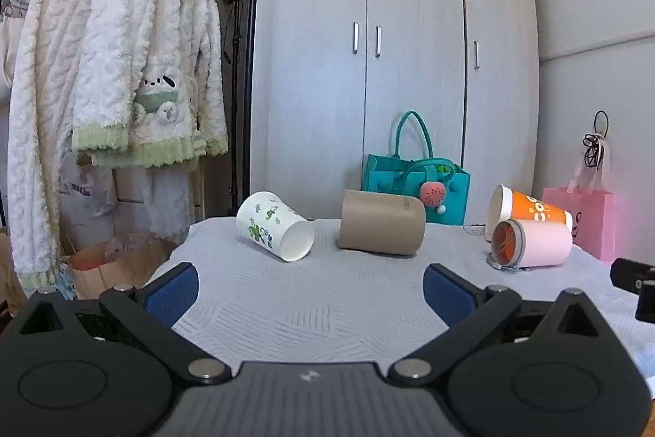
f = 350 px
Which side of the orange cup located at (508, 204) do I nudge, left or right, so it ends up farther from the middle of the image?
left
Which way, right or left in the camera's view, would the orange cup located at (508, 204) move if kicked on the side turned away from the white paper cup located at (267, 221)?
left
